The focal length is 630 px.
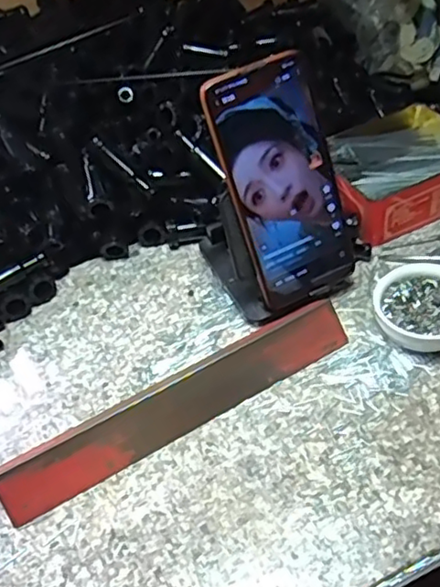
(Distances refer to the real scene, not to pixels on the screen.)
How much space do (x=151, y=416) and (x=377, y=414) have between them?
155 mm

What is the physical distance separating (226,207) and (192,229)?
4.38 inches

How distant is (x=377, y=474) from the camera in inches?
15.31

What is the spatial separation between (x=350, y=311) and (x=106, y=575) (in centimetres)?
25.9

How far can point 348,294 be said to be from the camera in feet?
1.648

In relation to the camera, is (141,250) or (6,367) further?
(141,250)

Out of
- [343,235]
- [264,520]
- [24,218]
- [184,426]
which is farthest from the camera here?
[24,218]

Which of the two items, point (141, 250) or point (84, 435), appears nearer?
point (84, 435)

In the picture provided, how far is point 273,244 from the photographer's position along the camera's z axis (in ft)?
1.500

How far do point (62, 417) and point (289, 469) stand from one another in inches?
6.71

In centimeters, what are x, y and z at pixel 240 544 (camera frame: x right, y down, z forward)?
(1.2, 15.2, 37.0)

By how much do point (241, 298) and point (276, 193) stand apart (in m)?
0.092

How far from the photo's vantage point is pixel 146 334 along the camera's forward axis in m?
0.499

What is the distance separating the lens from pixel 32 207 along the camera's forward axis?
0.562 m

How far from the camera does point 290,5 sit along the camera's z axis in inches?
29.93

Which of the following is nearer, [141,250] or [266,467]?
[266,467]

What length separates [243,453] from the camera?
0.413m

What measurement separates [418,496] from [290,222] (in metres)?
0.207

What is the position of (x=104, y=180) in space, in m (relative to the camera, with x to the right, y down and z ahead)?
(-0.099, -0.096, 0.554)

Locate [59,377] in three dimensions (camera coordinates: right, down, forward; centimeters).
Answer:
(-12.3, 6.5, 48.1)

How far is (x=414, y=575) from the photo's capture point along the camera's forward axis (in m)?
0.348

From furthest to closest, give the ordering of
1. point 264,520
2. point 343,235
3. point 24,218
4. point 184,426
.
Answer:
1. point 24,218
2. point 343,235
3. point 184,426
4. point 264,520

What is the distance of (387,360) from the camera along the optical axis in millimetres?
449
